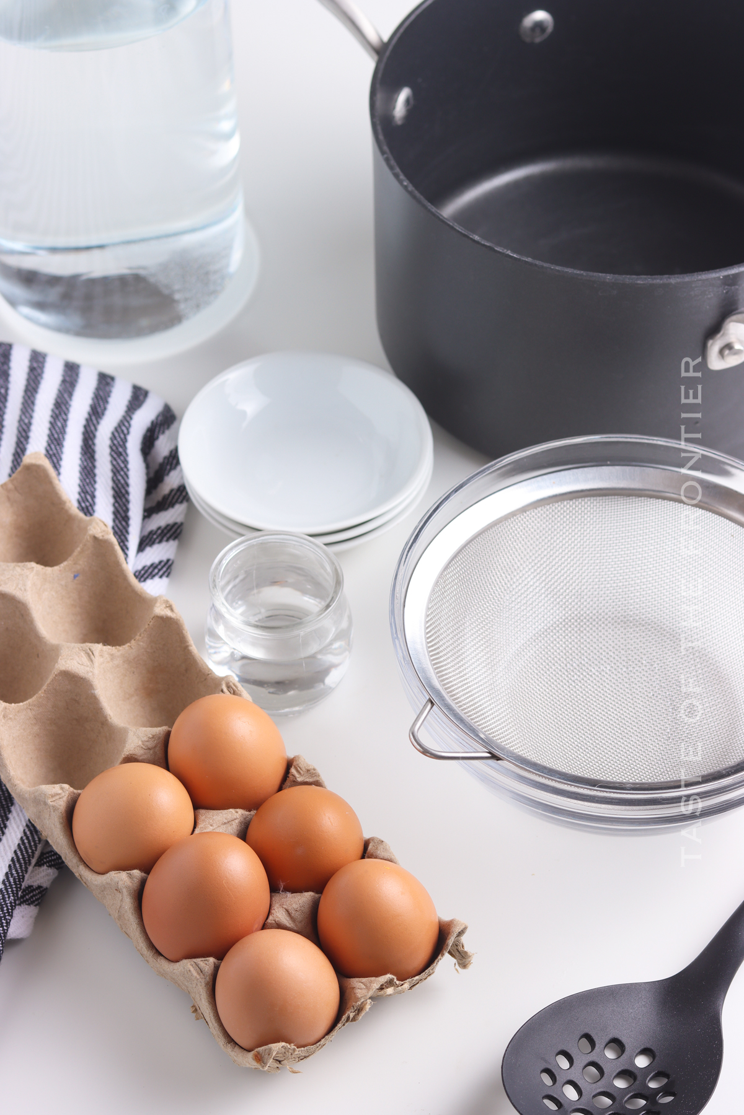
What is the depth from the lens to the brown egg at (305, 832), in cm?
92.0
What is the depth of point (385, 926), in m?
0.895
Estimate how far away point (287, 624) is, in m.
1.020
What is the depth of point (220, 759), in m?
0.940
